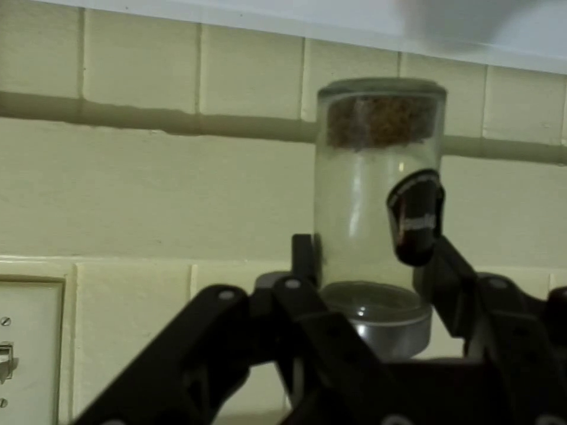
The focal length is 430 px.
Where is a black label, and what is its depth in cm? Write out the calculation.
Pixel: (416, 195)
Endpoints: (415, 172), (415, 265)
Apparent span = 265 - 172 = 93 px
True span ≈ 3.2 cm
Depth = focal length × true span / apparent span = 430 × 3.2 / 93 = 14.8 cm
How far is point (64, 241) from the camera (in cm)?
30.7
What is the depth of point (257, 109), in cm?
34.4
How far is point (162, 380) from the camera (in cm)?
8.7
